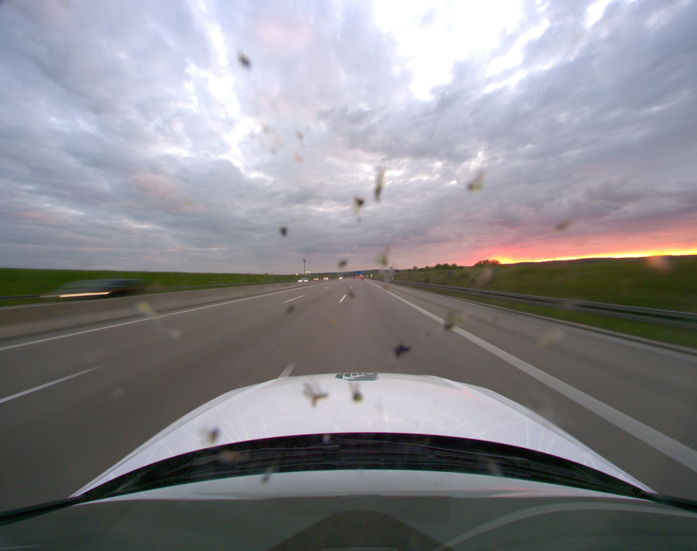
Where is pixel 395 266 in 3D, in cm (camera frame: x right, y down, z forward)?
(996, -177, 6214)

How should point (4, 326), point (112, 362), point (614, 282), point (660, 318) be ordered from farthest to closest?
point (614, 282)
point (4, 326)
point (660, 318)
point (112, 362)

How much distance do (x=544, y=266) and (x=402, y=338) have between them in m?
12.8

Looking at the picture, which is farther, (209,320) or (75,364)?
(209,320)

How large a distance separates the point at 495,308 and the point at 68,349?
13.5m

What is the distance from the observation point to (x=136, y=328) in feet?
26.4

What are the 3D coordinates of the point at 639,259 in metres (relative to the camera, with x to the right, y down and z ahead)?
(10.98, -0.56, 10.00)

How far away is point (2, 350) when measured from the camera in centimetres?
583

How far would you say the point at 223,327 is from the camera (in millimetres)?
7921

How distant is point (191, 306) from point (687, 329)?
712 inches

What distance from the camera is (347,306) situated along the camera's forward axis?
13177mm

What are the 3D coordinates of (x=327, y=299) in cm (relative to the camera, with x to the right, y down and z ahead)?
(-168, 165, 1698)

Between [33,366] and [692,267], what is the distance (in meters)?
16.6

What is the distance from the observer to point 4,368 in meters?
4.65

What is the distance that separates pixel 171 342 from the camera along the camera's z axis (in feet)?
20.6

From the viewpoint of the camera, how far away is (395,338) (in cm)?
616

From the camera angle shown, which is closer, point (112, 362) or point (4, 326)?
point (112, 362)

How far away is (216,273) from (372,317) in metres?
64.6

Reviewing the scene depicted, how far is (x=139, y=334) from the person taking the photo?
7.40 meters

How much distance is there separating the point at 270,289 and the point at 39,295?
61.7 ft

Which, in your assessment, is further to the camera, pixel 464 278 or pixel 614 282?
pixel 464 278

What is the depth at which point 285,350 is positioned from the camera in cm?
541

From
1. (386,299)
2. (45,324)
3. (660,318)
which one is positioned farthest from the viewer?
(386,299)
